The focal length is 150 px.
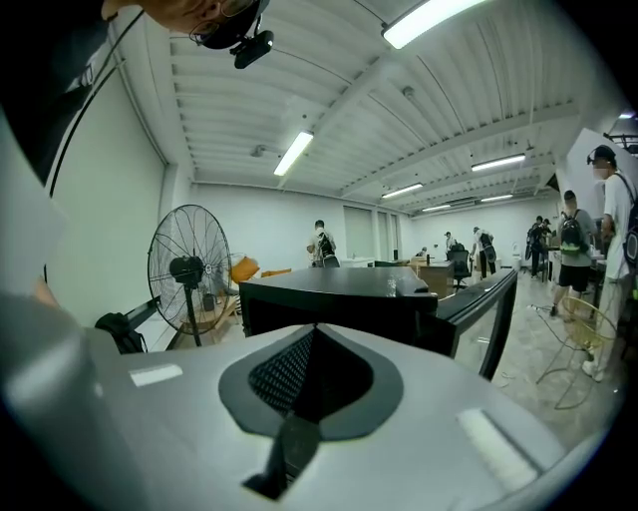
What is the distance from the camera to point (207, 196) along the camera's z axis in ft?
10.995

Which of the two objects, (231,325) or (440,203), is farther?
(440,203)

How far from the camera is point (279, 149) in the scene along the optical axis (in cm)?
272.4

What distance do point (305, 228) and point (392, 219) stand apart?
12.302 feet

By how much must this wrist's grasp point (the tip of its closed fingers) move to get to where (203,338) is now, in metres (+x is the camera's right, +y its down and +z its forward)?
(-1.617, 1.202, 1.599)

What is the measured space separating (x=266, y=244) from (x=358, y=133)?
11.174 feet

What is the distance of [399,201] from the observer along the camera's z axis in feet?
17.612

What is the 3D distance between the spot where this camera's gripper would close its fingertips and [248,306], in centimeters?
32.7

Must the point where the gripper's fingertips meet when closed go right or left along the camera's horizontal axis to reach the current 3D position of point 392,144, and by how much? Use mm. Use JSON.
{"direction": "right", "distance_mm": 1576}

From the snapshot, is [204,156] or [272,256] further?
[272,256]

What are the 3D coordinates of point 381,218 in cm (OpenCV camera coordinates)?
(270.4, -141.3, 592.8)

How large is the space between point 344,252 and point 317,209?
5.756 feet

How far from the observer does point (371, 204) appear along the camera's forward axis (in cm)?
563.8

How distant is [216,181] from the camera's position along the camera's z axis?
325.1cm

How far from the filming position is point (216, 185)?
11.342ft

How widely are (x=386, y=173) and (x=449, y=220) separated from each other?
12.437 ft

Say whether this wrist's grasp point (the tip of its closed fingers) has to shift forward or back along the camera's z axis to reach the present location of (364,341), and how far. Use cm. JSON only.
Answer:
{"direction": "back", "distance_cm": 2.6}

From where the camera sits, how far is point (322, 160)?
10.632 ft

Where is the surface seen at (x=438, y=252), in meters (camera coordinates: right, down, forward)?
(4.863, 0.001, 5.081)

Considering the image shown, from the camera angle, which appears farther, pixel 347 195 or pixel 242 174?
pixel 347 195

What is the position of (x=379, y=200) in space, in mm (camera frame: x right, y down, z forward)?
(2565, -2115, 5720)

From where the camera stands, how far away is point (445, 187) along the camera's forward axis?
373.9 centimetres

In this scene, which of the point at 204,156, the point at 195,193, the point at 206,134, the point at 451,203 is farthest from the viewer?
the point at 451,203

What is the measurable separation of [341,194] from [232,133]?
12.476 ft

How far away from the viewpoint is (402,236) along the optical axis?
568.5 centimetres

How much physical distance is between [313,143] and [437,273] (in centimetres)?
344.6

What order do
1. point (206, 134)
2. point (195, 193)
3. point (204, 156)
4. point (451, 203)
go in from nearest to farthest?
point (206, 134) → point (204, 156) → point (195, 193) → point (451, 203)
